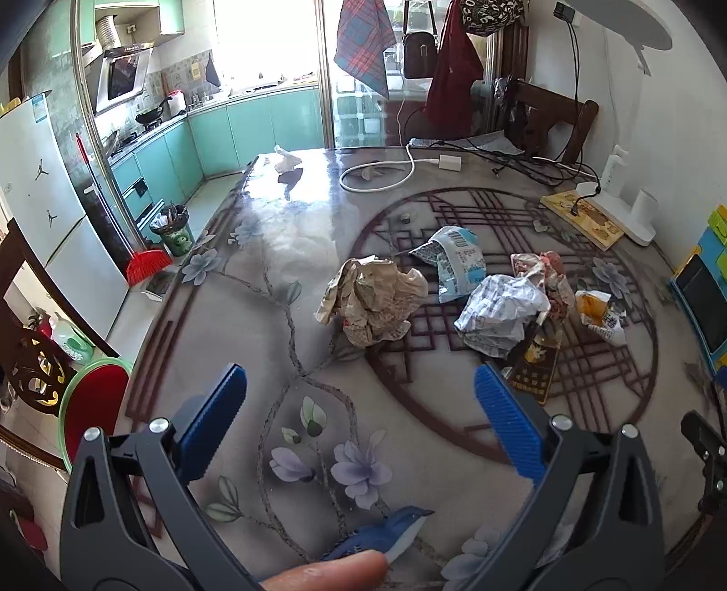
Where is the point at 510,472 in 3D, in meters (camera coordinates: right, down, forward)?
(0.111, 0.140, 0.153)

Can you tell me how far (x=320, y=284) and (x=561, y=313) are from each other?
0.24m

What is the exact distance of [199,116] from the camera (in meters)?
1.93

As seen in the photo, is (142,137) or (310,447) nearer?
(310,447)

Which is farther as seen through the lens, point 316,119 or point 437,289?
point 316,119

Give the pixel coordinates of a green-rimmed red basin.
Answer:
(93, 405)

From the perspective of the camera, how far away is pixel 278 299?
281 millimetres

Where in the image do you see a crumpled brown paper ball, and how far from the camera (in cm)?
(370, 302), 20.7 cm

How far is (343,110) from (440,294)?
976mm

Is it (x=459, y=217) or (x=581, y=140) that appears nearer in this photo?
(x=459, y=217)

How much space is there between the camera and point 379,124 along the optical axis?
997mm

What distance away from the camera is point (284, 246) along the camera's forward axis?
34.3cm

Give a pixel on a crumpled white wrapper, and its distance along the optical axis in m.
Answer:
(500, 313), 0.193 m

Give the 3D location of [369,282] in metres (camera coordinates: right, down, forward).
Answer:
(0.005, -0.002, 0.202)

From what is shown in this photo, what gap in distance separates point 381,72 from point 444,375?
0.98 meters

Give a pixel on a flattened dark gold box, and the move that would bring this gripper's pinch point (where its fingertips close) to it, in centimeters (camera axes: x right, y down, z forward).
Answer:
[536, 363], offset (14.9, 3.2, 6.8)

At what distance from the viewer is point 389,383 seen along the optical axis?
0.21m

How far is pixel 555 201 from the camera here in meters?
0.40

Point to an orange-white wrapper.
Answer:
[602, 313]

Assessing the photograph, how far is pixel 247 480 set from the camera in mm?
158

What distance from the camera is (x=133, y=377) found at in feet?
0.69

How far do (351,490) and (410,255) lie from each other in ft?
0.82

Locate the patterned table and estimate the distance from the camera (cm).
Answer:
(272, 345), 24.3 cm
